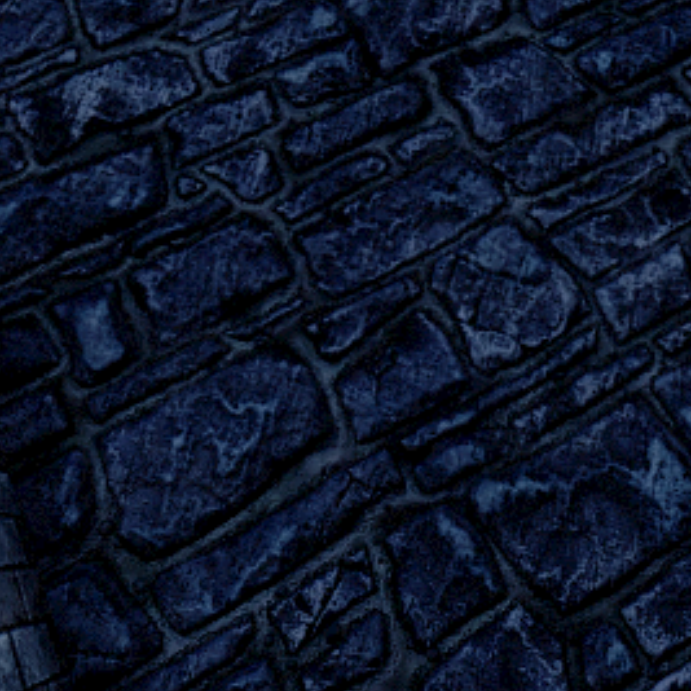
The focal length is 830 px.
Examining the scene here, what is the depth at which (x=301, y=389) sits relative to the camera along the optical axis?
3.49 meters

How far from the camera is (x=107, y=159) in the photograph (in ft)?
12.1

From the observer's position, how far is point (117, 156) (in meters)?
3.70

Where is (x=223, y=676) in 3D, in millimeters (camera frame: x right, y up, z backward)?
(-429, -1122, -3285)

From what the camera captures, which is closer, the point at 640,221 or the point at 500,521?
the point at 500,521

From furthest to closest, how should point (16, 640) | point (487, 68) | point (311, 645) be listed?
point (487, 68) > point (311, 645) > point (16, 640)

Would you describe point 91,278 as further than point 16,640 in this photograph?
Yes

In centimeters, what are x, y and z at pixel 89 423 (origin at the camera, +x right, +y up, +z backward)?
(-102, -27, -346)

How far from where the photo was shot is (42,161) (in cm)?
369

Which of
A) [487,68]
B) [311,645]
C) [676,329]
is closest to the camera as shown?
[311,645]

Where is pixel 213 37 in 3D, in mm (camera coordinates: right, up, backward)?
(-648, 1507, -3828)

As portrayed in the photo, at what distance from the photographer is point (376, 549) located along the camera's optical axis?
11.1ft

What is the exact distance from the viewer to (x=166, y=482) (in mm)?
3417

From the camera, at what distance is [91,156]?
12.1 ft

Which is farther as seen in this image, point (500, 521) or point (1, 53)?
point (1, 53)

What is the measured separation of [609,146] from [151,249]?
84.0 inches

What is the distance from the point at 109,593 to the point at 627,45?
3287 mm

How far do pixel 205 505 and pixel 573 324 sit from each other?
1.65 metres

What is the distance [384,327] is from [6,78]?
7.02 feet

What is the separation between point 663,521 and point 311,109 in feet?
7.42

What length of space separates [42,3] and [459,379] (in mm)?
2698

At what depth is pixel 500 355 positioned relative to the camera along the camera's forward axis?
11.6 ft

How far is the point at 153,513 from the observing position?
11.1 feet
